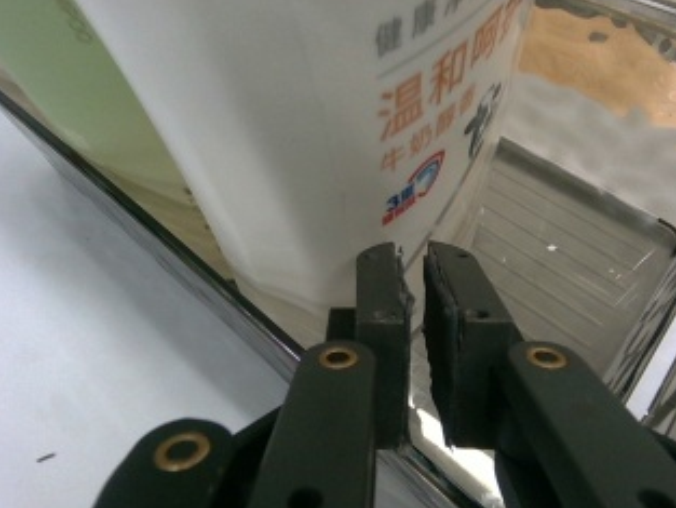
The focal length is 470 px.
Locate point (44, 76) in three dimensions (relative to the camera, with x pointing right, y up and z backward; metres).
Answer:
(-0.066, 0.040, -0.110)

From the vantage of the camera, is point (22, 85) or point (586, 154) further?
point (586, 154)

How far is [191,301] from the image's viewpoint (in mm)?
195

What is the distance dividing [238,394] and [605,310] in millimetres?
142

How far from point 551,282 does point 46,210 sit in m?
0.227

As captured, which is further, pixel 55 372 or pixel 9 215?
pixel 9 215

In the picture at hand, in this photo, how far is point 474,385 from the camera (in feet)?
0.238

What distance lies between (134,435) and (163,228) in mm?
91

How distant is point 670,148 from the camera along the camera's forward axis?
16.6cm

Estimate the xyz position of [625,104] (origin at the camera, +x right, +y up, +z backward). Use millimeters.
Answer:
(107, 56, -167)

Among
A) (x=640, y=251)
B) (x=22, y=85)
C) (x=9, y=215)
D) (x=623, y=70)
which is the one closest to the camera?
(x=22, y=85)

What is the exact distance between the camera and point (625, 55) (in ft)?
0.506

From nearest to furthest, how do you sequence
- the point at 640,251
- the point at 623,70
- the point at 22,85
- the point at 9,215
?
the point at 22,85
the point at 623,70
the point at 640,251
the point at 9,215

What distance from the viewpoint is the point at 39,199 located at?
0.231 meters

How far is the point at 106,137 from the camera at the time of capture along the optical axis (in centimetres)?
12.3

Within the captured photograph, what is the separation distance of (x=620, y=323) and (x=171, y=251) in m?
0.159

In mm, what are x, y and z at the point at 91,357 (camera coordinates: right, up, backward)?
(-94, -40, -187)

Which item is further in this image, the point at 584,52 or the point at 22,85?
the point at 584,52

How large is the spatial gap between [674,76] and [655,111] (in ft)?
0.048

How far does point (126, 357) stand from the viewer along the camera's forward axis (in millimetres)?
185

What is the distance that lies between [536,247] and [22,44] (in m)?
0.177

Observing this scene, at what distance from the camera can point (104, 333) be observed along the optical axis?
0.192 meters

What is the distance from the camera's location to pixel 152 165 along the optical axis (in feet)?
0.424
